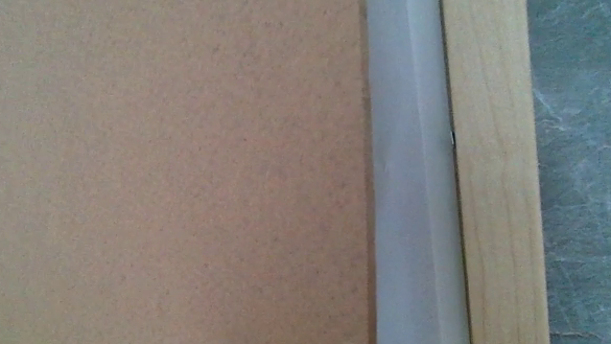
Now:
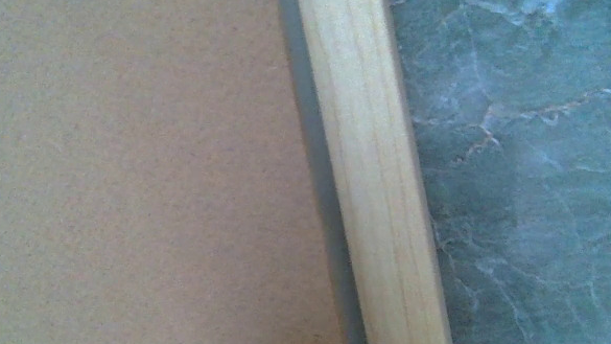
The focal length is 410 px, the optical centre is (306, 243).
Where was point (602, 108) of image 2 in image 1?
out of view
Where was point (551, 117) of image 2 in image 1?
out of view
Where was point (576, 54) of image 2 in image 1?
out of view
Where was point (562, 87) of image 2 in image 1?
out of view
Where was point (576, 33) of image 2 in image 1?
out of view
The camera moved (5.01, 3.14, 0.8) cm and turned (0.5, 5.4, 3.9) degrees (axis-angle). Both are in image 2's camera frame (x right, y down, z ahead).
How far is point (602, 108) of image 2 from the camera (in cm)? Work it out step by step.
In image 1: out of view, so can't triangulate
Estimated depth ≈ 9.7 cm
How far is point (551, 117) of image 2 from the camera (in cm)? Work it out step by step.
In image 1: out of view, so can't triangulate
Estimated depth ≈ 10.1 cm
